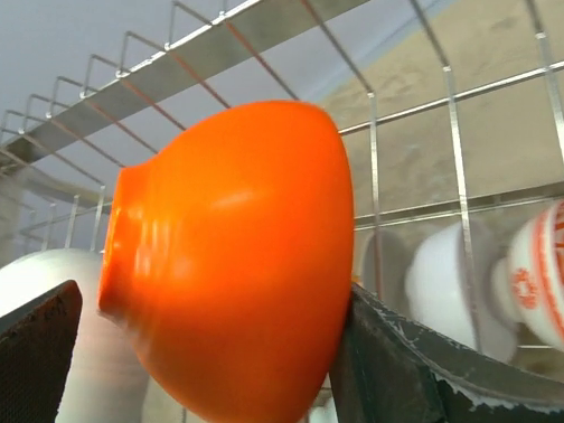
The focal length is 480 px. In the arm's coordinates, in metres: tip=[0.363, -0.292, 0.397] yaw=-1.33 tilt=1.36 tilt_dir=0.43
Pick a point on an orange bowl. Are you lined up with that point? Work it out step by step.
Orange bowl: pixel (233, 257)
Spot straight below the gripper: (208, 287)
Offset right in the picture ≈ 0.027 m
Offset up in the picture ≈ -0.003 m
Picture right, in the arm's axes = (cos(yaw), sin(yaw)) = (cos(-1.33), sin(-1.33)) = (0.238, -0.971)
Picture up, in the arm's axes = (-sin(yaw), cos(yaw)) = (0.971, 0.238)
Move = offset right × picture right + offset up × picture up = 0.027 × (0.238, -0.971) + (-0.003) × (0.971, 0.238) = (0.004, -0.027) m
New position = tip + move = (0.363, -0.292) + (0.004, -0.027) = (0.367, -0.319) m
Distance to move = √(0.004² + (-0.027)²) = 0.027 m
Lined up (within 0.02 m)? 0.027 ≥ 0.02, so no
